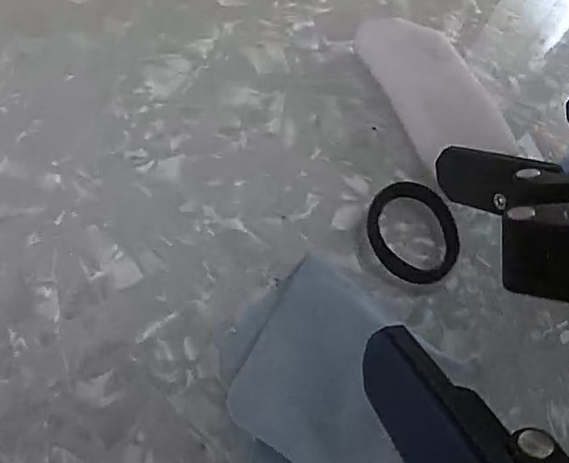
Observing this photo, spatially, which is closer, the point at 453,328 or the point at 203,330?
the point at 203,330

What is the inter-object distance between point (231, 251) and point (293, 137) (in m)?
0.06

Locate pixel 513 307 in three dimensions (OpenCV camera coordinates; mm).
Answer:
(112, 38, 241)

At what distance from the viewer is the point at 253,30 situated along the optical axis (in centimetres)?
26.3

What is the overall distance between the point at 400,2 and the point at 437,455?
29.5 centimetres

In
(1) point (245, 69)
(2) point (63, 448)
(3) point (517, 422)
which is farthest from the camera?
(1) point (245, 69)

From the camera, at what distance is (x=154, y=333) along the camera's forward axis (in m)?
0.18

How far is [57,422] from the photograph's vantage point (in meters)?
0.16

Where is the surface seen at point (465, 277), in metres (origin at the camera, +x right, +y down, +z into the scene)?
(0.084, 0.022, 0.238)

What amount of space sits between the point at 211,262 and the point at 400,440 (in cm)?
11.9

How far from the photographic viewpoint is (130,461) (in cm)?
16.3

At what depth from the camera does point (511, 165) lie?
0.16 m

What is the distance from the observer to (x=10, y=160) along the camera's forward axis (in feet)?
0.63

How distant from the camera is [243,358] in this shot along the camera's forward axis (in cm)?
19.1

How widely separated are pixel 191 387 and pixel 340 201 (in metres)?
0.10

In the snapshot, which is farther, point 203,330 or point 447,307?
point 447,307

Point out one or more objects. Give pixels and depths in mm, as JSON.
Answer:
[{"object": "cloth", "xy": [310, 371], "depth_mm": 194}]

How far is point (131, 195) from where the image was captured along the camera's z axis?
202 mm
